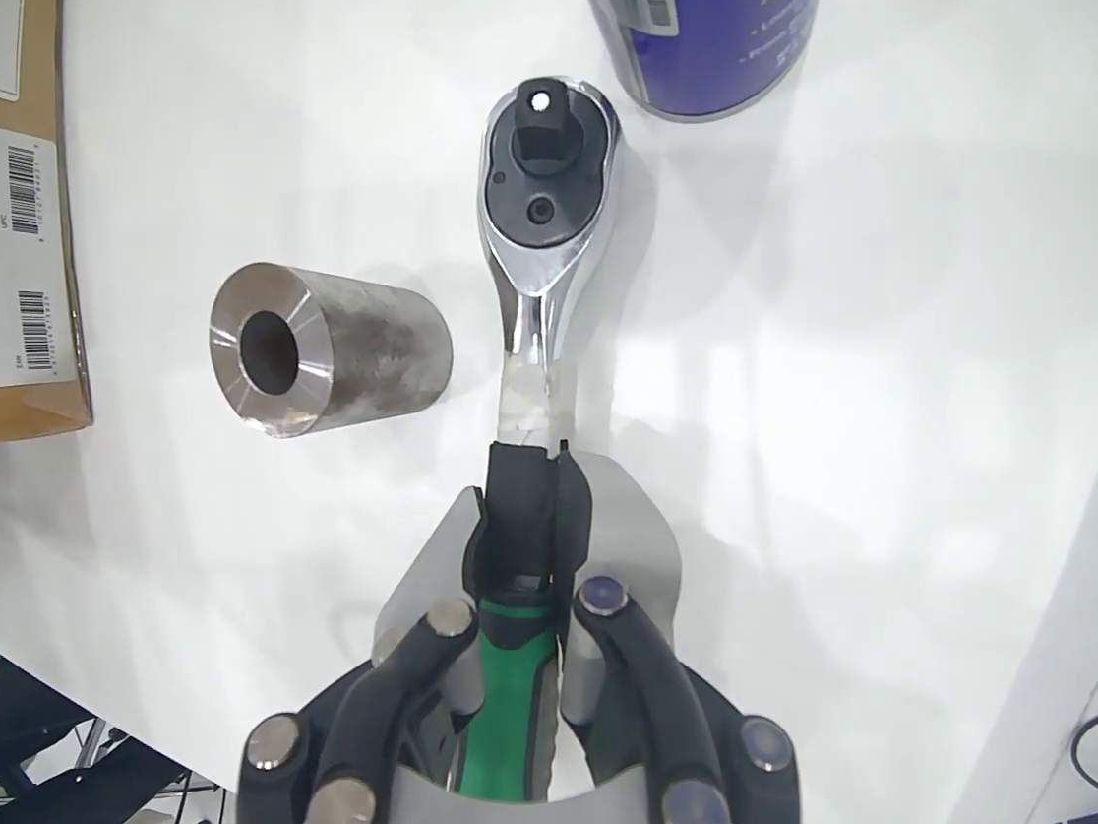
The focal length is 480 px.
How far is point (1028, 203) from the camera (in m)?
0.09
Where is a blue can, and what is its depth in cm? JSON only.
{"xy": [712, 17], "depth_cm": 7.2}
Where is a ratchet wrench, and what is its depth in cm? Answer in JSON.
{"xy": [541, 244], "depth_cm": 9.9}
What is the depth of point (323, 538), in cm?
18.4
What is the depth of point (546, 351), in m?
0.11
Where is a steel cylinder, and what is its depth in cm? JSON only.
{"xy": [331, 349], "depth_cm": 10.3}
